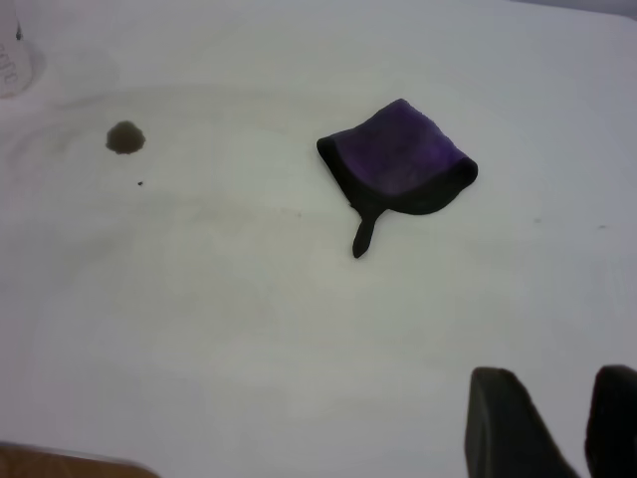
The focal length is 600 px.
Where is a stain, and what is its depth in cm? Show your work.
Pixel: (124, 138)
Edge pixels: (114, 151), (137, 127)
Apparent size = sqrt((137 - 114)^2 + (151 - 127)^2) = 33 px
Physical size ≈ 3.3 cm
Distance from the camera = focal length * physical size / apparent size = 600 * 3.3 / 33 = 60.0 cm
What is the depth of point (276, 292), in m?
0.515
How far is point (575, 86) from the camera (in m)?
0.655
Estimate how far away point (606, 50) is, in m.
0.685
